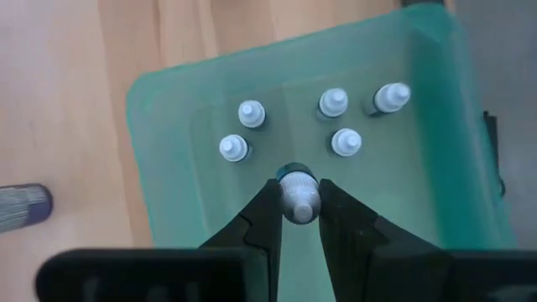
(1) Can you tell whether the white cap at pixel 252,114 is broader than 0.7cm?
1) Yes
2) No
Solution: 1
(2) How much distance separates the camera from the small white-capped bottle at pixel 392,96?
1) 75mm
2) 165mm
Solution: 2
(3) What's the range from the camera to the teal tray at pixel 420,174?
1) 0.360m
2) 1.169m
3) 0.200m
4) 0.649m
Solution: 3
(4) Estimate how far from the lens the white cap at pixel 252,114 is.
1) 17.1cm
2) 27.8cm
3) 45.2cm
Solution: 1
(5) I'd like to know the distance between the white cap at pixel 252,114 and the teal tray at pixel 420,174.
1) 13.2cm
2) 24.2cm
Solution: 1
